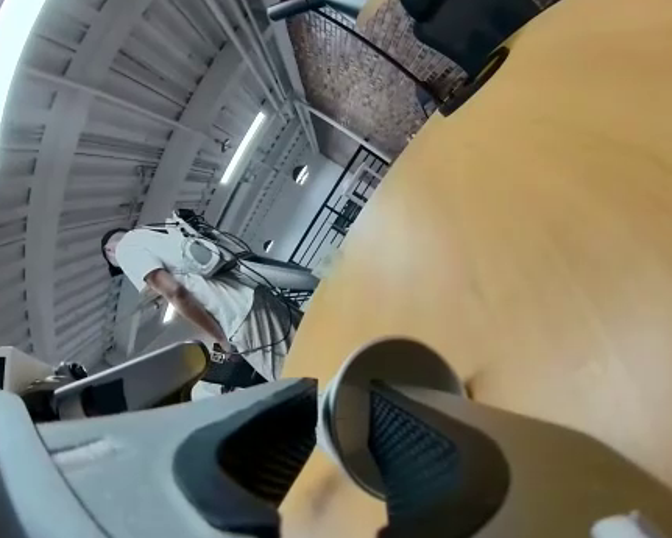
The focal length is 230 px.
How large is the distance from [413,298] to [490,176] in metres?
0.148

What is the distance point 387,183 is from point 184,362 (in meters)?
0.734

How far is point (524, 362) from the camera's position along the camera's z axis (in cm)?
9.4

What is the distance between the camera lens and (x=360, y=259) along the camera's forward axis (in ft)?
1.653

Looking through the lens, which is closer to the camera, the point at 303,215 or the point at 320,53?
the point at 320,53

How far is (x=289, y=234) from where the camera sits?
192.19 inches

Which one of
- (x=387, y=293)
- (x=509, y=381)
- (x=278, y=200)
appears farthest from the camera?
(x=278, y=200)

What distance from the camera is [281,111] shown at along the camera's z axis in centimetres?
399.2

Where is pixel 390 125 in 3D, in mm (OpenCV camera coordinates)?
(820, -2162, 3152)

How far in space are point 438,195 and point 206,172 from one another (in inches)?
168.24

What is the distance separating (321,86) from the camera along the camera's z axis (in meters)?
3.110

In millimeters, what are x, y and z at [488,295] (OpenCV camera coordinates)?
(102, 18, 141)

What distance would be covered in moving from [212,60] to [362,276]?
11.034 ft

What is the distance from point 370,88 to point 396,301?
319.3 cm

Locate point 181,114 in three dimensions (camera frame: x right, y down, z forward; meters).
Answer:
(-1.901, -1.877, 2.258)

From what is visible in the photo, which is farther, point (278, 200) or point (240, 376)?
point (278, 200)

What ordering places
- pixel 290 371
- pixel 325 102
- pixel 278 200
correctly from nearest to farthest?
1. pixel 290 371
2. pixel 325 102
3. pixel 278 200

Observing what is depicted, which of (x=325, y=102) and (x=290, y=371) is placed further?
(x=325, y=102)

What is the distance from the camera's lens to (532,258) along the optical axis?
4.71 inches

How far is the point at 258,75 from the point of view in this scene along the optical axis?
2.464m

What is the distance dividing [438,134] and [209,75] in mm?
3109

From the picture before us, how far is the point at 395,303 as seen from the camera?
0.259 metres

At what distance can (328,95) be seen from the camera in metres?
3.317
